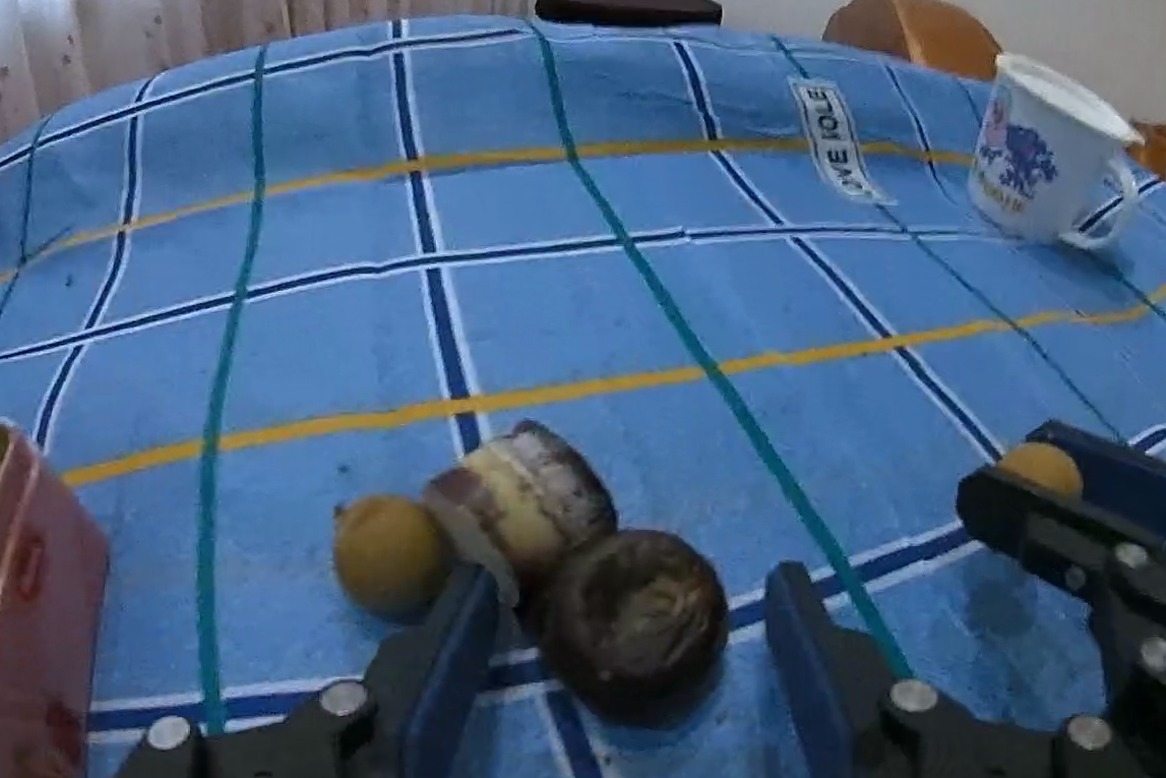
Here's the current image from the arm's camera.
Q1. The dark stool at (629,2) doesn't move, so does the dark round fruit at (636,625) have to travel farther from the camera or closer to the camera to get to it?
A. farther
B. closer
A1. A

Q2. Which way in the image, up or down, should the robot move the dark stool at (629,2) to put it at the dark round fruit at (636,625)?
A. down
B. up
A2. A

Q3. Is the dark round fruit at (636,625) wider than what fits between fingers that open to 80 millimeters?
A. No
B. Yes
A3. A

